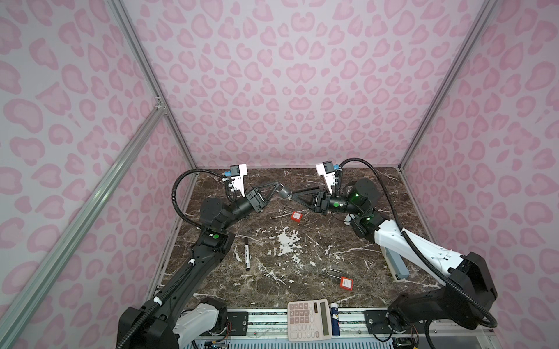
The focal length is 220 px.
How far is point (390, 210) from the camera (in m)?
1.04
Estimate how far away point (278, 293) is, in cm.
81.3
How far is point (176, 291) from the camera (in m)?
0.45
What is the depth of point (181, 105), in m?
0.98
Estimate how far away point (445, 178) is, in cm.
95.5
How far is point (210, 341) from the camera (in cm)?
72.0
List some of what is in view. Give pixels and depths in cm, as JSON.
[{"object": "blue white glue stick", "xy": [335, 324], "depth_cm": 72.5}, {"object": "aluminium front rail", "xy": [265, 324], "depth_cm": 75.8}, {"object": "pink white calculator", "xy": [307, 321], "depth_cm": 73.7}]
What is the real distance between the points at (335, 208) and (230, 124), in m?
0.70
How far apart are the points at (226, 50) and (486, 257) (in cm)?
120.0
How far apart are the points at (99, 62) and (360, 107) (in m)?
0.97
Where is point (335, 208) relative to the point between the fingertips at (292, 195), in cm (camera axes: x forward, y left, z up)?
-1.9, -12.2, -3.8
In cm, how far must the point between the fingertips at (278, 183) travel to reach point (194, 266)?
30.4
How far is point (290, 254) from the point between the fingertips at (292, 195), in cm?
37.2
